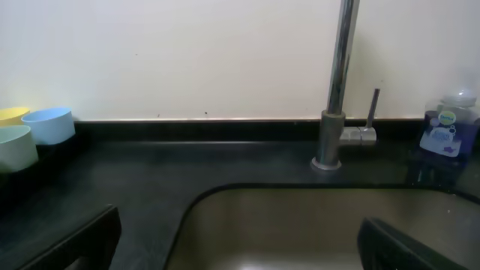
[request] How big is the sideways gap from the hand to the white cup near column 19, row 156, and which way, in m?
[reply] 0.344 meters to the left
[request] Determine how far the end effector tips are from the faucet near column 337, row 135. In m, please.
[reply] 0.346 meters
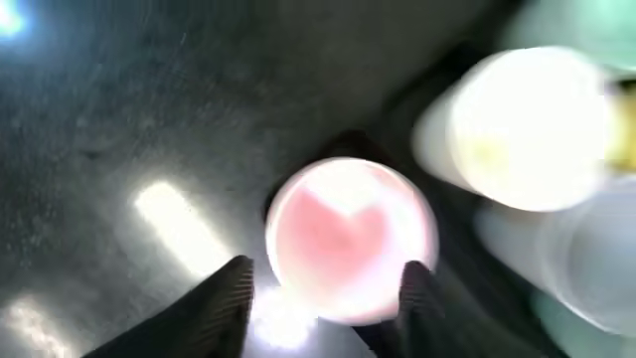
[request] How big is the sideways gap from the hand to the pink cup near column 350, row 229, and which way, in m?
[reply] 0.016 meters to the right
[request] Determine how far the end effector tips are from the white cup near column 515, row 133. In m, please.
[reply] 0.123 meters
